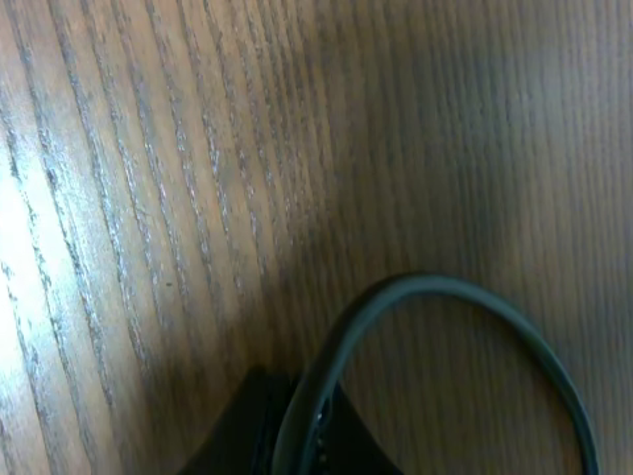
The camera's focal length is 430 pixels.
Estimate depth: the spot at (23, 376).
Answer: 8.3 centimeters.
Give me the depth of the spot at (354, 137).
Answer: 10.0 centimeters.
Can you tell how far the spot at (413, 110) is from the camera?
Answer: 10.4 centimeters.
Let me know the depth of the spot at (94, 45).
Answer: 8.0 centimeters.
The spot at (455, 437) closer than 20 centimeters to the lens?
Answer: Yep.
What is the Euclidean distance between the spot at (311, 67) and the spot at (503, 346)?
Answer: 8.9 centimeters.
